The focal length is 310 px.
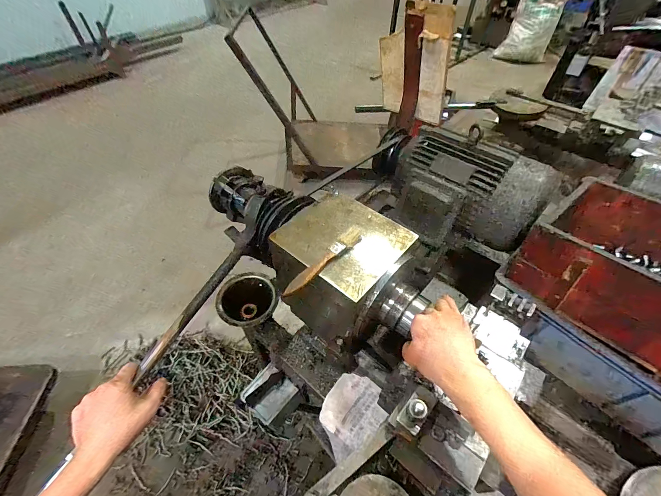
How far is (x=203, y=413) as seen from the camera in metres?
1.16

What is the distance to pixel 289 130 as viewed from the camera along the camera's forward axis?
1.89 metres

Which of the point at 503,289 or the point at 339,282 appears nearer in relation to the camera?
the point at 339,282

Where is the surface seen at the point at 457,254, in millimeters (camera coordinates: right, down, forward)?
(466, 22, 1122)

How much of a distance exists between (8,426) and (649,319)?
1.67 m

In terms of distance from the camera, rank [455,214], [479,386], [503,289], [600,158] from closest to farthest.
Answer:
1. [479,386]
2. [503,289]
3. [455,214]
4. [600,158]

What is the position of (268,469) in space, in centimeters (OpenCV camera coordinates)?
(-22.2, 79.6, 109.9)

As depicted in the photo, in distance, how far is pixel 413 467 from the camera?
1.285ft

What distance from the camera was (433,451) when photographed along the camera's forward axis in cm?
37.7

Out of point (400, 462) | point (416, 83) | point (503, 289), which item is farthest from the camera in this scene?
point (416, 83)

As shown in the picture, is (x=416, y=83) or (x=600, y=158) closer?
(x=416, y=83)

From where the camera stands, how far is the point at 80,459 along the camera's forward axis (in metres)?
0.34

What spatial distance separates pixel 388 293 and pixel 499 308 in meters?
0.23

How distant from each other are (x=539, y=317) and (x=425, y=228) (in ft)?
0.88

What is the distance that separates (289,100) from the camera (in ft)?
8.03

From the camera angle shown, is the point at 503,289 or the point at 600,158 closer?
the point at 503,289

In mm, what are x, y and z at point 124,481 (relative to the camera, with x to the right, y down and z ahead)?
(-712, 806, 1049)

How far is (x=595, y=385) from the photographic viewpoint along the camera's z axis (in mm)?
557

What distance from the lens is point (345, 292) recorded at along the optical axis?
1.302ft

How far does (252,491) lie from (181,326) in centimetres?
94.5

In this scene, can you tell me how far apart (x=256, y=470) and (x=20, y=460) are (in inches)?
32.00

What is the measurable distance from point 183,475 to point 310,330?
911mm

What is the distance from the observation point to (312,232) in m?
0.47
